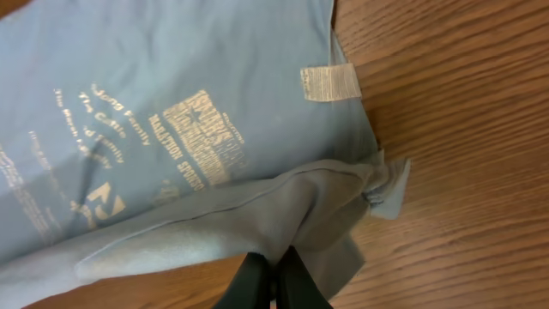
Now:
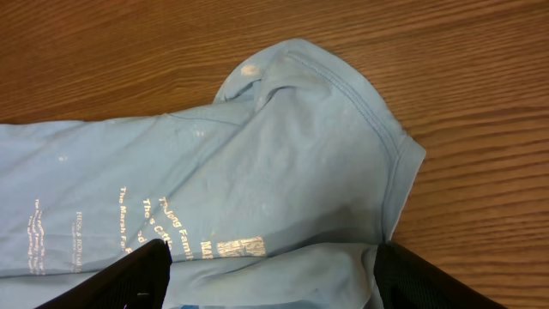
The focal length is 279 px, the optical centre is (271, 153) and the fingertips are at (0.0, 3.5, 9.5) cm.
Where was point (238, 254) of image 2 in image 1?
[188, 117]
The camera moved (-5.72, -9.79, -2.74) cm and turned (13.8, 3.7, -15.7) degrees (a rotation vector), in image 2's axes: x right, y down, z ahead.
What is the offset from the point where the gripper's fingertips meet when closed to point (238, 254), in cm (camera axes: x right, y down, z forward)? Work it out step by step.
In image 1: (188, 117)
Lens distortion: small
Corrected for the turn = (188, 117) rotated by (-13.8, -3.7, 15.7) degrees = (173, 160)
Parallax in y = 160 - 254 = -94 px
Pixels from centre = 160 - 153 = 7 px
Depth = (focal length · move down - pixels from centre · move ahead) / parallax = (279 · (-9.79) - 7 · (-2.74)) / (-94) = (-2731.41 - (-19.18)) / (-94) = -2712.23 / (-94) = 28.9 cm
Right of the camera = (x - centre x) · depth / focal length = (238 - 271) · 28.9 / 279 = -3.4 cm
Down from the camera = (y - centre y) · depth / focal length = (254 - 153) · 28.9 / 279 = 10.5 cm
Offset = (right, down, depth) - fingertips = (-3.4, 10.5, 28.9) - (0.0, 3.5, 9.5) = (-3.4, 7.0, 19.4) cm
Between the fingers? no
